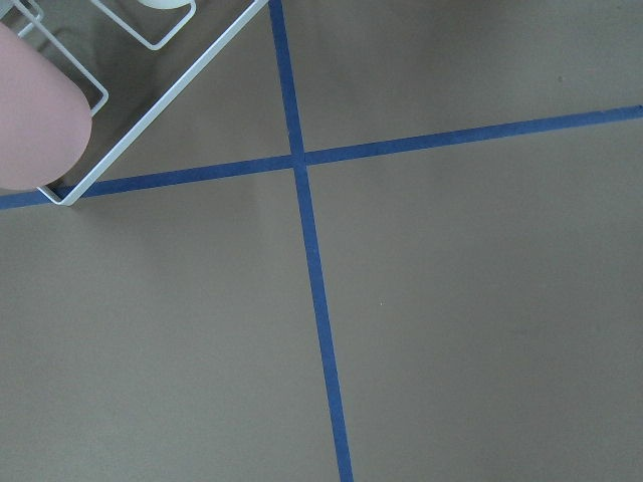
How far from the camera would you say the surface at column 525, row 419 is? 357 millimetres or so.
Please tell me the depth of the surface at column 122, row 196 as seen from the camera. Depth: 340 millimetres.
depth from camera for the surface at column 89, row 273 The surface at column 89, row 273 sits about 340 millimetres away.
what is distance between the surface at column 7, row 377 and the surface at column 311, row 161 Around 273 millimetres, point to point.
